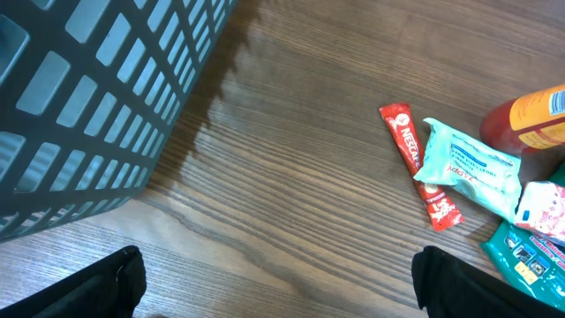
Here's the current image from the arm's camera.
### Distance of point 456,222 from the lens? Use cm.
31.9

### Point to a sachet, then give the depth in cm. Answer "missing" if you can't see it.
415,159, 32.6 centimeters

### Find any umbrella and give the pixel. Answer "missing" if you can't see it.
missing

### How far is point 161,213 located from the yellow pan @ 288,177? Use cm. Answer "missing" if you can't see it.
missing

